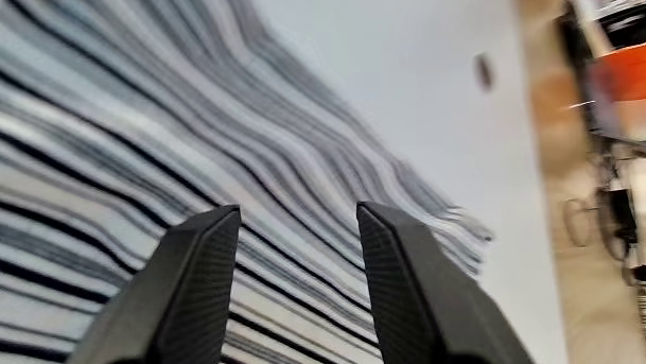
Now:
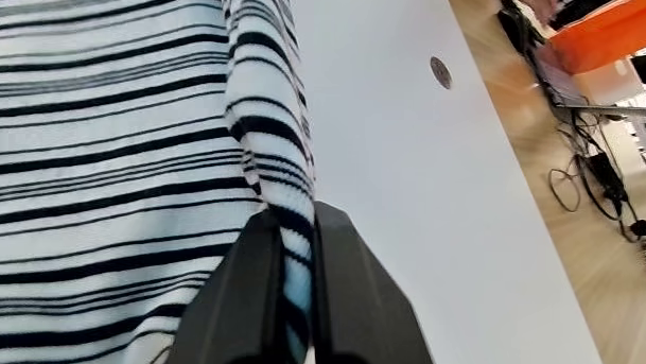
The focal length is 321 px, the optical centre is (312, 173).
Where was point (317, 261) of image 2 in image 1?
on the gripper
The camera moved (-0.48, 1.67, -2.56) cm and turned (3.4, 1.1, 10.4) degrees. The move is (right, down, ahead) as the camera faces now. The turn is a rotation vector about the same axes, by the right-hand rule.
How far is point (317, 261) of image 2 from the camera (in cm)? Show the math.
In image 1: it moves with the camera, so can't triangulate
Depth ≈ 6.6 cm
